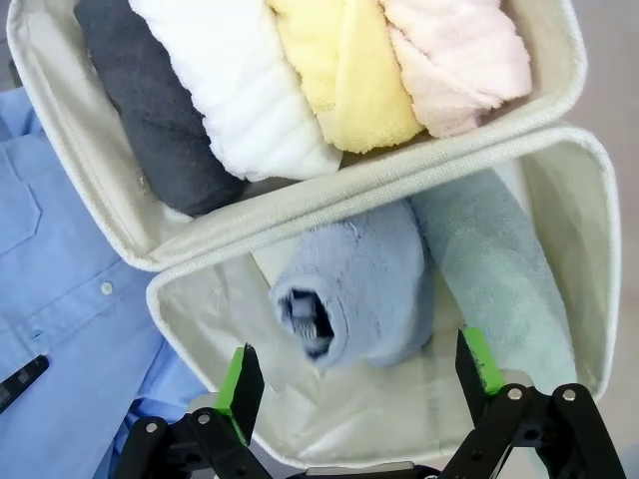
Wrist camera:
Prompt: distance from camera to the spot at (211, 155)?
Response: 23.4 cm

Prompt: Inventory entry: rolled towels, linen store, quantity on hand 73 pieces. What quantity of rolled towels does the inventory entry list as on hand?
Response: The entry lists 73 pieces on hand.

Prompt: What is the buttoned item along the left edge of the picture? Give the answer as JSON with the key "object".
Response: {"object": "light blue shirt"}

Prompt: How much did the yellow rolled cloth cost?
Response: I can't tell what the yellow rolled cloth cost from a photo.

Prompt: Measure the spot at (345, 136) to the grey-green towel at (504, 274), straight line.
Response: 13.3 cm

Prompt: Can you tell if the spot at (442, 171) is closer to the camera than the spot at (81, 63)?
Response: Yes

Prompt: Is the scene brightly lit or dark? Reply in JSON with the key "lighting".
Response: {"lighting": "brightly lit"}

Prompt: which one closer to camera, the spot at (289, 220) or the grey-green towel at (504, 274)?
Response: The spot at (289, 220)

